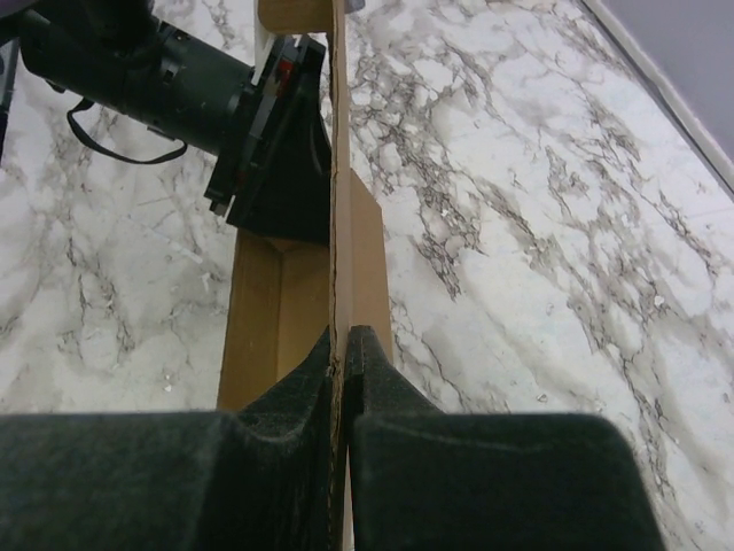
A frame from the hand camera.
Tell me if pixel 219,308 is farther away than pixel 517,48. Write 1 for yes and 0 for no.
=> 0
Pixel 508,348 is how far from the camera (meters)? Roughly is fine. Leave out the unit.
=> 0.37
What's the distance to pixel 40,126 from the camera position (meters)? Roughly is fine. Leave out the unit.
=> 0.45
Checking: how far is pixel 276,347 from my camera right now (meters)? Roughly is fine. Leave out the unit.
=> 0.31
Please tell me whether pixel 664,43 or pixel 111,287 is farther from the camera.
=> pixel 664,43
